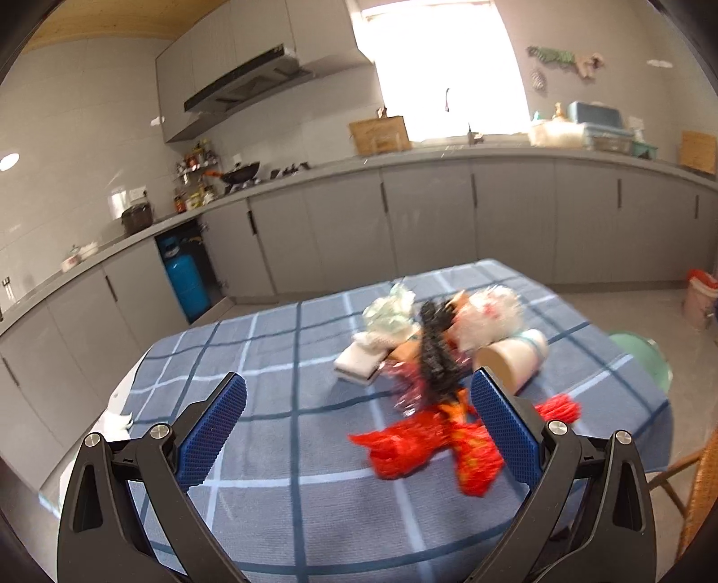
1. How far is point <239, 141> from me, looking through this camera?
roughly 1.90 m
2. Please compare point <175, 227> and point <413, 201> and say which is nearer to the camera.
point <413, 201>
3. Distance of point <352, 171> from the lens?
roughly 1.26 m
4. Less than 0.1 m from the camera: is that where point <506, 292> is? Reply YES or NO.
NO
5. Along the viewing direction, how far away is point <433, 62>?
roughly 1.26 m
